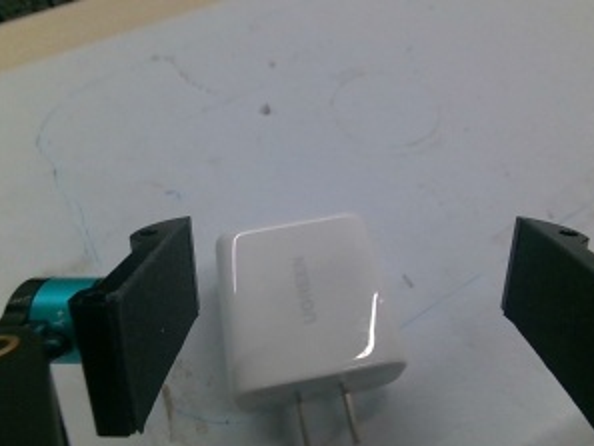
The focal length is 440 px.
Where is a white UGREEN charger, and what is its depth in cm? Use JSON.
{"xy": [311, 333], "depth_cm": 11.6}
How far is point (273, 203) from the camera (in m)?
0.169
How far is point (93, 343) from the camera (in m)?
0.069
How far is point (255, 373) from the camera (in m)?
0.111
